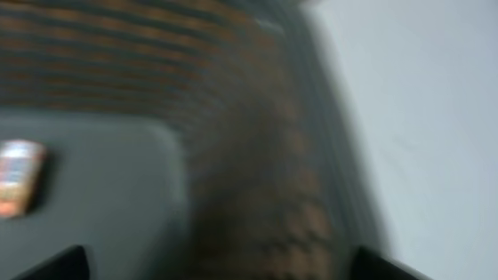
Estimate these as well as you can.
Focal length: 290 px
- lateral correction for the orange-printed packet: left
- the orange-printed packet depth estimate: 0.319 meters
